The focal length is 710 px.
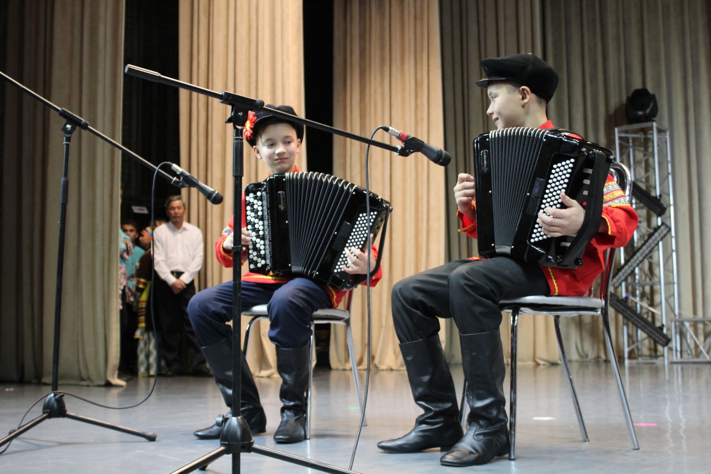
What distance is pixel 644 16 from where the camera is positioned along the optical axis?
671 cm

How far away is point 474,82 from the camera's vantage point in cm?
648

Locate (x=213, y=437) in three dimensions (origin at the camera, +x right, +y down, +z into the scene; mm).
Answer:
(-437, 617, 2193)

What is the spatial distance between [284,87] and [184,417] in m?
2.66

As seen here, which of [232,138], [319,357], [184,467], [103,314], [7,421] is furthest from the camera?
[319,357]

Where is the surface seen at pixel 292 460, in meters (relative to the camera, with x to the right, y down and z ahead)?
(-0.13, 0.47, 1.49)

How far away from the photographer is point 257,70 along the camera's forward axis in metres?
4.83

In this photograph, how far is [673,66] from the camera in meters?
6.67

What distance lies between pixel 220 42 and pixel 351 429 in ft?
10.8

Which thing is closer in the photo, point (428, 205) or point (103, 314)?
point (103, 314)

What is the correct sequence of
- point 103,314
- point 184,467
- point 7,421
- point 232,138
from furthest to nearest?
point 232,138
point 103,314
point 7,421
point 184,467

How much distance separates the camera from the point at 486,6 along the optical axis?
6.38 m

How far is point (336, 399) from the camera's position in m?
3.45

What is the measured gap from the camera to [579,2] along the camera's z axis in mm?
6773

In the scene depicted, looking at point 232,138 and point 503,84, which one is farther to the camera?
point 232,138

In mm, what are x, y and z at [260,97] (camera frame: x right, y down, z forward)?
(-622, -915, 4691)

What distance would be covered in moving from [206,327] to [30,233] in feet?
8.77

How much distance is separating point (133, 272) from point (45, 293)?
0.86 metres

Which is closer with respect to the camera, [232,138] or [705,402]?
[705,402]

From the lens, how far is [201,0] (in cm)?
500

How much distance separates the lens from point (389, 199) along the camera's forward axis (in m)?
5.73

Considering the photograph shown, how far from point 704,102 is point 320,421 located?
18.1 feet

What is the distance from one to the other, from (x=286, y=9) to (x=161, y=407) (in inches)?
114
